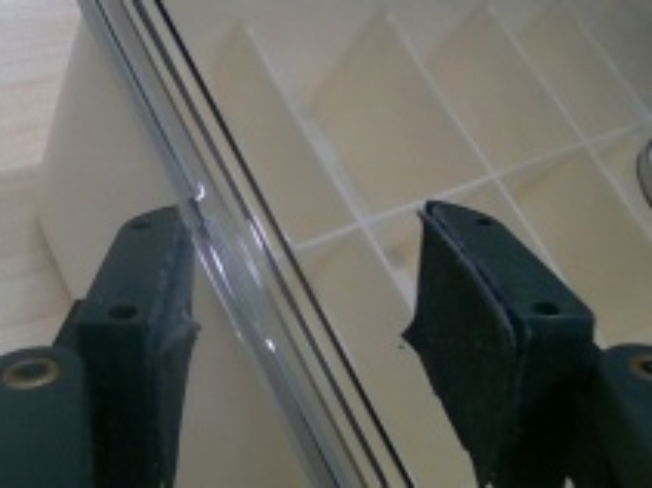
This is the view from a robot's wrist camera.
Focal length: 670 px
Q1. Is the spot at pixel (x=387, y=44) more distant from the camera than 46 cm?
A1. Nope

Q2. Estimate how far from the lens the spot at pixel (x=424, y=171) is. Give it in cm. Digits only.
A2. 21.4

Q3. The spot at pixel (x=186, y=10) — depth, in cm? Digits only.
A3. 15.5

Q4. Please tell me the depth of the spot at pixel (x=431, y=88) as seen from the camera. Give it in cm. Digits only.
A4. 20.7

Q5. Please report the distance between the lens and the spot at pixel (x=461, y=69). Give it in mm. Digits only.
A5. 259

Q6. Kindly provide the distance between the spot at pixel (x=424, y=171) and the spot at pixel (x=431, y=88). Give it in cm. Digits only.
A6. 2.6

